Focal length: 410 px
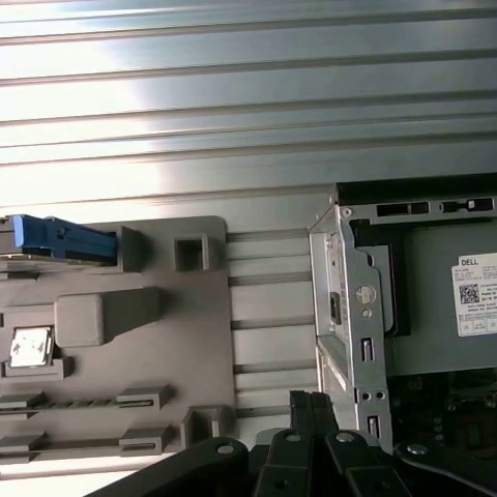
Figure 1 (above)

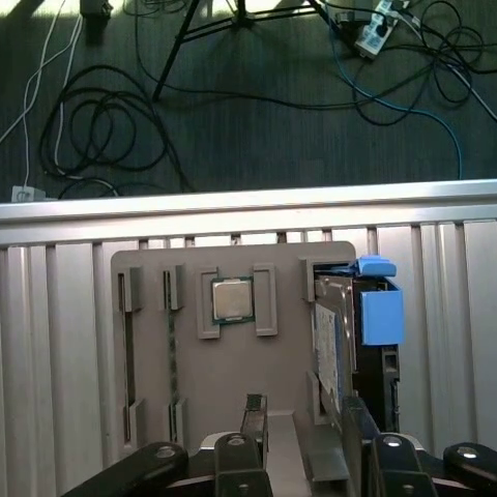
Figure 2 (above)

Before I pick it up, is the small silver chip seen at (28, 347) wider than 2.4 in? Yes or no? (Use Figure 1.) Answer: No.
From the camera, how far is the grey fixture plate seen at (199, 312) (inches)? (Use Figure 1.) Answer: The grey fixture plate seen at (199, 312) has a depth from the camera of 15 in.
